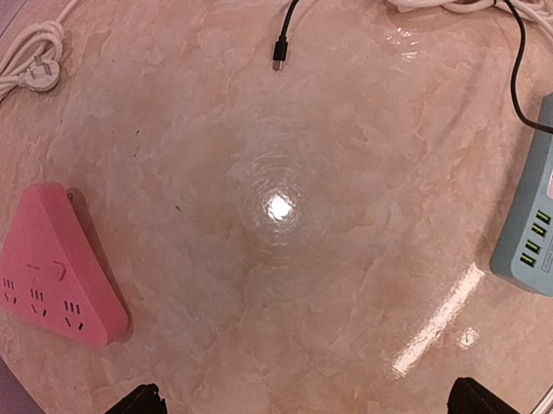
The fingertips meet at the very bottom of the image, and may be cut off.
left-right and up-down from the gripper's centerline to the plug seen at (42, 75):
24 centimetres left, 12 centimetres up
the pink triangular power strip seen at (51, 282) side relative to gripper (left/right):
Left
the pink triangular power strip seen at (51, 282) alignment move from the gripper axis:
19 centimetres left, 4 centimetres down
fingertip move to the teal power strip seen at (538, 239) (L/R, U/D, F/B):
16 centimetres right, 0 centimetres up, 11 centimetres forward
